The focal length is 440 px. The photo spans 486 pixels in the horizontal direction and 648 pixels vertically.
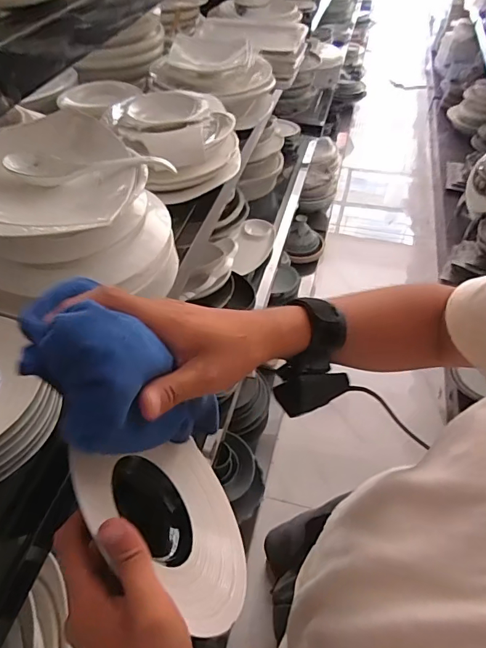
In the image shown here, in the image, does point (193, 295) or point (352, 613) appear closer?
point (352, 613)

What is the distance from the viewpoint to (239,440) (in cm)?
115.2

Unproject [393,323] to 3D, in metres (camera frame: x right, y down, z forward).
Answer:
(0.141, 0.000, 0.417)

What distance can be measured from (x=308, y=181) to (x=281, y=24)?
951mm

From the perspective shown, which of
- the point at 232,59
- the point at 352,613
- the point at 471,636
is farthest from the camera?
the point at 232,59

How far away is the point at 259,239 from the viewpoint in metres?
1.350

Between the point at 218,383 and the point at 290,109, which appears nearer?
the point at 218,383

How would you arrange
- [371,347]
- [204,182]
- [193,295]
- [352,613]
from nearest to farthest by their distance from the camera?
[352,613] → [371,347] → [204,182] → [193,295]

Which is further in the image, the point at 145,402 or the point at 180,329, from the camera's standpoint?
the point at 180,329

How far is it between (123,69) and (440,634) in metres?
1.351

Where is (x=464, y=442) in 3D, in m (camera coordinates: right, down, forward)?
(0.139, 0.075, 0.275)

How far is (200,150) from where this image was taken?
0.815 meters

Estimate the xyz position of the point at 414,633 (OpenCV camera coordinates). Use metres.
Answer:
(0.095, 0.172, 0.234)

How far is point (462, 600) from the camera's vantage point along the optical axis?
21.4cm

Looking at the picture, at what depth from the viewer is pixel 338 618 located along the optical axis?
309mm

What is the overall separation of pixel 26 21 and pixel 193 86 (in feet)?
2.049

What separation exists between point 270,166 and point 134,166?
36.19 inches

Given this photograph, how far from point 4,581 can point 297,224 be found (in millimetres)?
1824

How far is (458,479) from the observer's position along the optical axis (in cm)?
25.8

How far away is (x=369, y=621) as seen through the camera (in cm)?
27.5

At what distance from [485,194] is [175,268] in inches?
78.35

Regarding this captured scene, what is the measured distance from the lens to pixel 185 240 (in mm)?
908

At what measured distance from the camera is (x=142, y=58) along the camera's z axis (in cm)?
120.3
